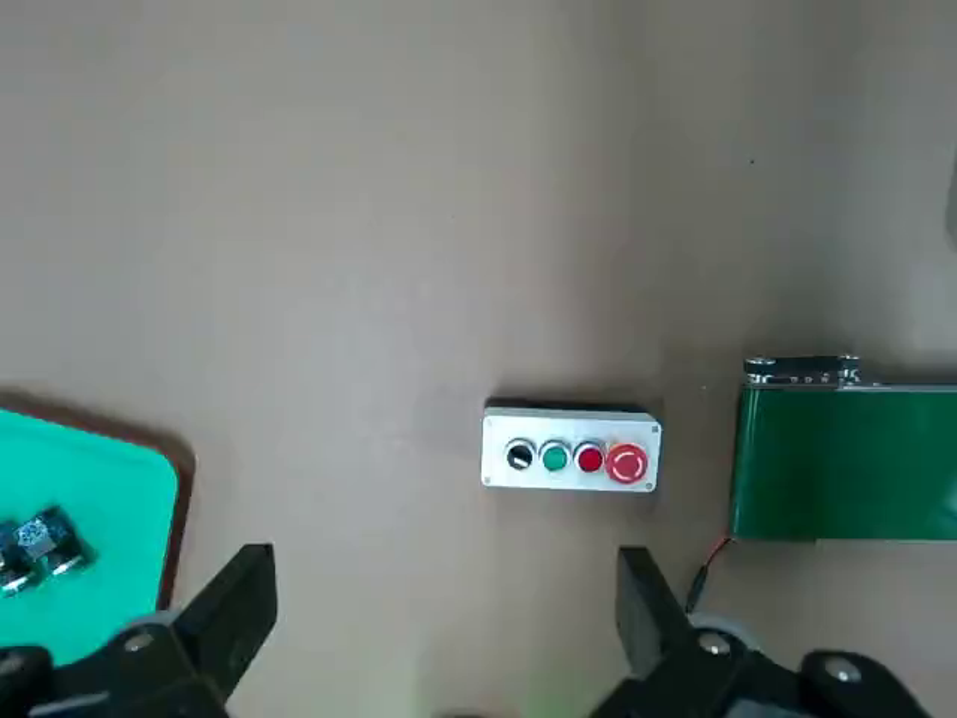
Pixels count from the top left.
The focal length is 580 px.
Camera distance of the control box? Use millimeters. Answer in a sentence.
The image puts the control box at a depth of 554mm.
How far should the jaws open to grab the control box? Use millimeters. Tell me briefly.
The control box is roughly 78mm across.
